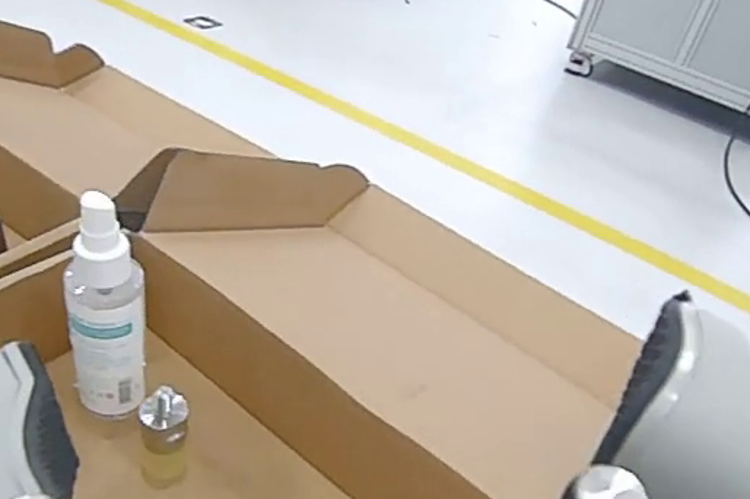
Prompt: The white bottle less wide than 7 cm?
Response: yep

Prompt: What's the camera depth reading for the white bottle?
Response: 34.4 cm

